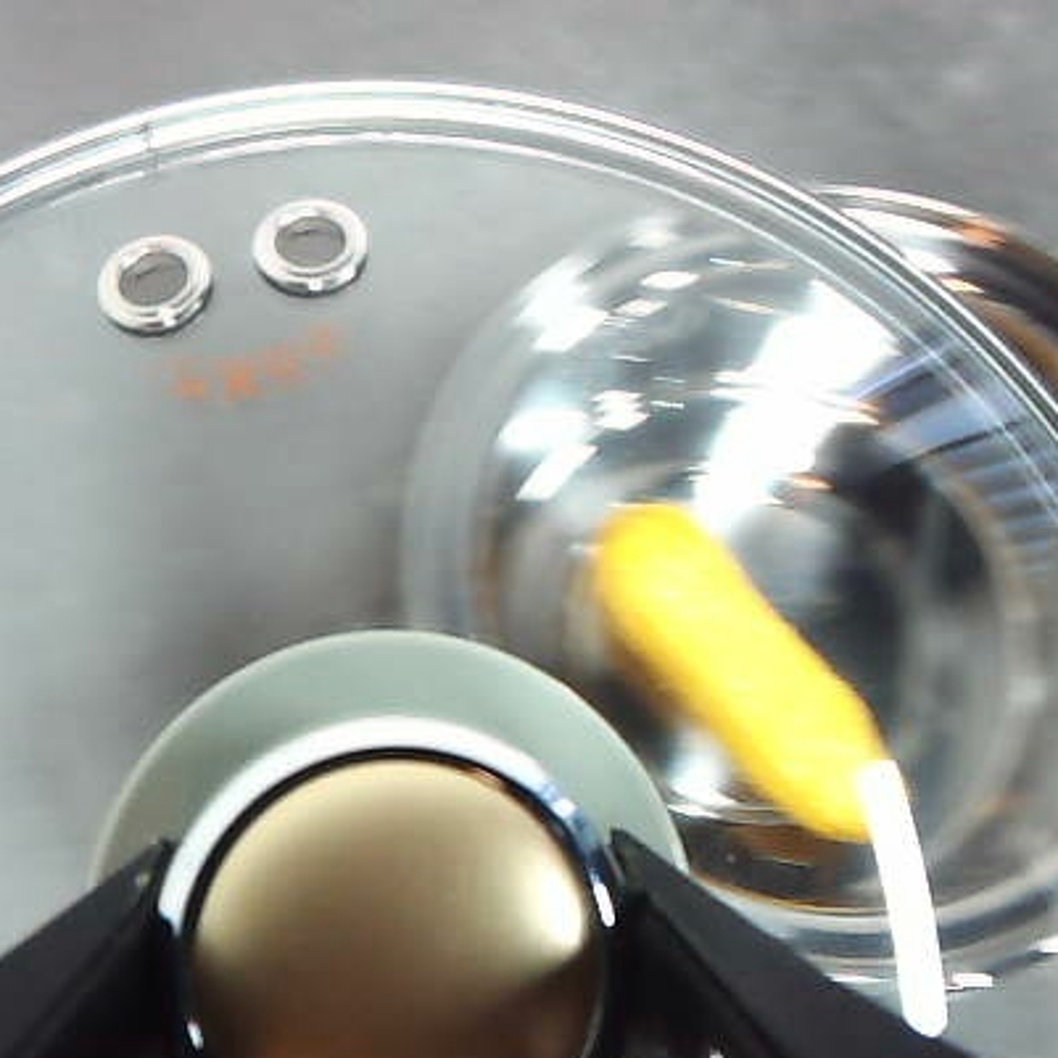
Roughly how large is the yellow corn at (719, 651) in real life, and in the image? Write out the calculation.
Actual size ≈ 12.0 cm
Opposite edges: (606, 525), (862, 809)
Size in pixels = √((862 − 606)² + (809 − 525)²) = 382 px
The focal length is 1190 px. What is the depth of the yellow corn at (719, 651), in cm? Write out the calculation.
Distance from the camera = focal length × actual size ÷ size in pixels = 1190 × 12.0 ÷ 382 = 37.4 cm
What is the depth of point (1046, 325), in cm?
35.0
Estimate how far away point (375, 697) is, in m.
0.126
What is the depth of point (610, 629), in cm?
40.1
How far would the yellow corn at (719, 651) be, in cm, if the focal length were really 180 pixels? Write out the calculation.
Distance from the camera = focal length × actual size ÷ size in pixels = 180 × 12.0 ÷ 382 = 5.7 cm
